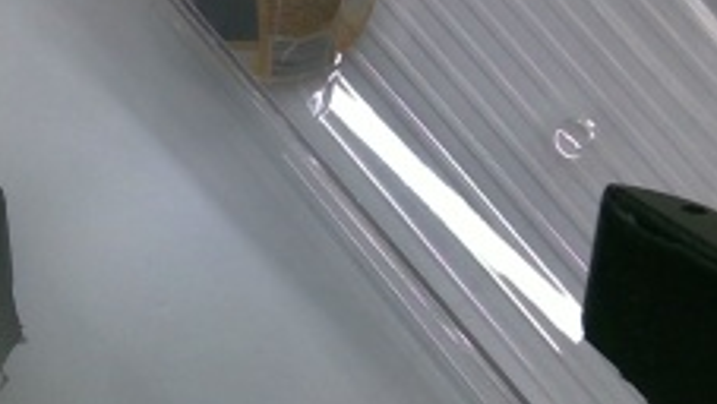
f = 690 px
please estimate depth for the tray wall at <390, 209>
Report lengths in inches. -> I'd say 8.6 in.
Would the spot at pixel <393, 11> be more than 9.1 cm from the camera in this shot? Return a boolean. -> true
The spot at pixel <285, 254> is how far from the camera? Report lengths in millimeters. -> About 213 mm from the camera.
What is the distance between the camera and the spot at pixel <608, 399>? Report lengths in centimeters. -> Roughly 22.4 cm from the viewpoint.
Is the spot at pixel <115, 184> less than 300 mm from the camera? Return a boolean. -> true
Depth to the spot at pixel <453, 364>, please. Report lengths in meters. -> 0.218 m, roughly.
